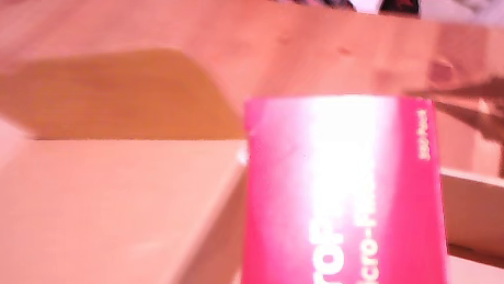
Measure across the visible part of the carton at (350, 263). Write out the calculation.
Physical size ≈ 3.4 cm
Endpoints: (243, 266), (445, 262)
Apparent size = √((445 − 243)² + (266 − 262)²) = 202 px
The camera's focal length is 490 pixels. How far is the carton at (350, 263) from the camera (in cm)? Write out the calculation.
Depth = focal length × physical size / apparent size = 490 × 3.4 / 202 = 8.2 cm
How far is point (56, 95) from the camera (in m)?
0.33
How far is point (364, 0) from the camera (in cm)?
76.7
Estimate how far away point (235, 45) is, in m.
0.48
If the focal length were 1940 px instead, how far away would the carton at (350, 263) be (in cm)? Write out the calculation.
Depth = focal length × physical size / apparent size = 1940 × 3.4 / 202 = 32.7 cm
